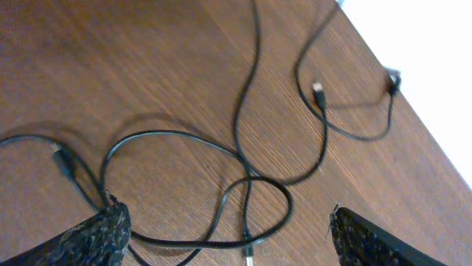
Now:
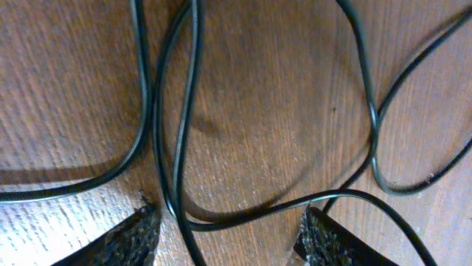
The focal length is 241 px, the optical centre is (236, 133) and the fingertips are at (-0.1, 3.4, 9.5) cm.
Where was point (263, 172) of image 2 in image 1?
[189, 220]
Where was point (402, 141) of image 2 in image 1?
[272, 153]
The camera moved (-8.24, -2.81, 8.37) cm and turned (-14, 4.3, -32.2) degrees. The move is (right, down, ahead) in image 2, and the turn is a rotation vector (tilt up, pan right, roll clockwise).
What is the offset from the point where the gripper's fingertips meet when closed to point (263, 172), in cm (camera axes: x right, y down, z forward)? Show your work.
Match in image 1: (189, 220)
Lens distortion: small
Corrected for the turn = (189, 220) rotated by (14, -4.3, 32.2) degrees = (150, 120)
Shift in x = 150 - 263 = -113 px
Pixels from centre = 150 - 236 = -86 px
Depth = (focal length · move right - pixels from centre · move ahead) / shift = (241 · (-8.24) - (-86) · 8.37) / (-113) = (-1985.84 - (-719.82)) / (-113) = -1266.02 / (-113) = 11.2 cm
Right of the camera = (x - centre x) · depth / focal length = (263 - 236) · 11.2 / 241 = 1.3 cm
Down from the camera = (y - centre y) · depth / focal length = (172 - 133) · 11.2 / 241 = 1.8 cm
From the fingertips = (right, down, depth) - fingertips = (1.3, 1.8, 11.2) - (-0.1, 3.4, 9.5) = (1.4, -1.6, 1.7) cm
Is that point where the fingertips would close? no
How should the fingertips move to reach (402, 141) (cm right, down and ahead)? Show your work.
Match in image 1: (272, 153)
Lens distortion: small
Corrected for the turn = (272, 153) rotated by (14, -4.3, 32.2) degrees = (255, 108)
Shift in x = 255 - 402 = -147 px
Pixels from centre = 255 - 236 = 19 px
Depth = (focal length · move right - pixels from centre · move ahead) / shift = (241 · (-8.24) - 19 · 8.37) / (-147) = (-1985.84 - 159.03) / (-147) = -2144.87 / (-147) = 14.6 cm
Right of the camera = (x - centre x) · depth / focal length = (402 - 236) · 14.6 / 241 = 10.1 cm
Down from the camera = (y - centre y) · depth / focal length = (141 - 133) · 14.6 / 241 = 0.5 cm
From the fingertips = (right, down, depth) - fingertips = (10.1, 0.5, 14.6) - (-0.1, 3.4, 9.5) = (10.2, -2.9, 5.1) cm
Is that point where the fingertips would close? no
